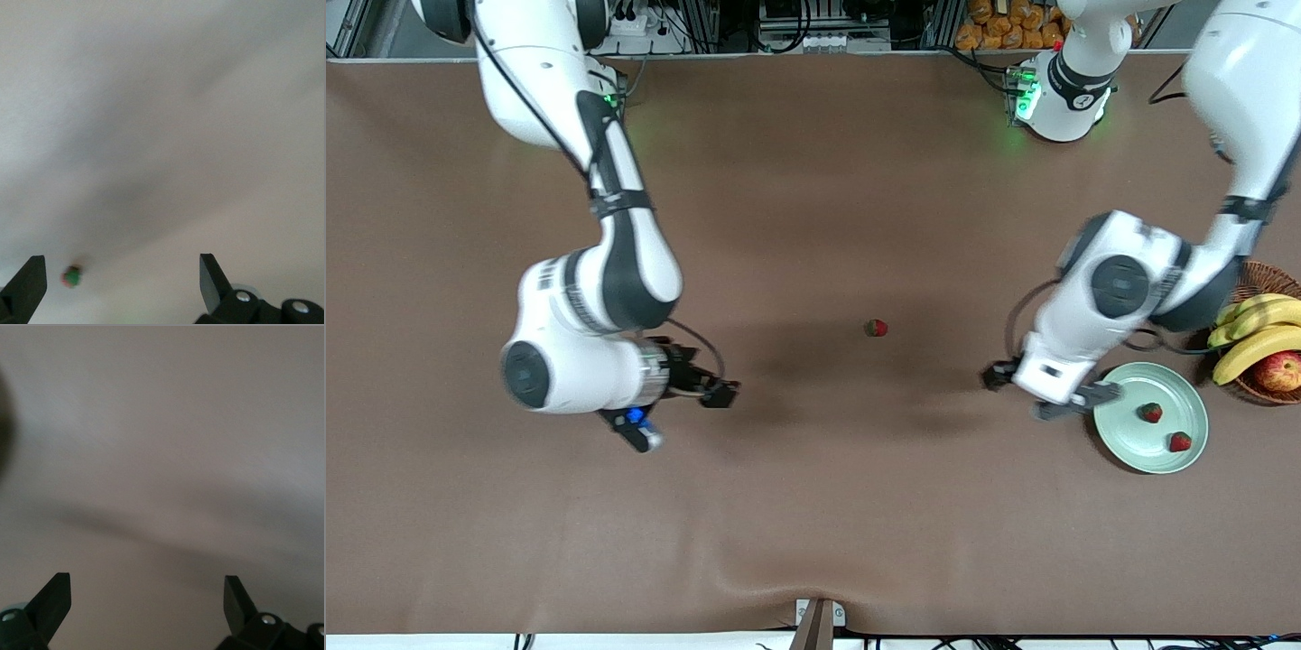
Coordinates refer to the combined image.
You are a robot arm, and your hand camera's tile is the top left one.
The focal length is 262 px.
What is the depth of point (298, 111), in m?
0.263
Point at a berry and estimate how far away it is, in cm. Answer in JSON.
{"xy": [72, 276], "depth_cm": 43.7}
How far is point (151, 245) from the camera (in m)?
0.405
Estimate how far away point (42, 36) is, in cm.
26.0
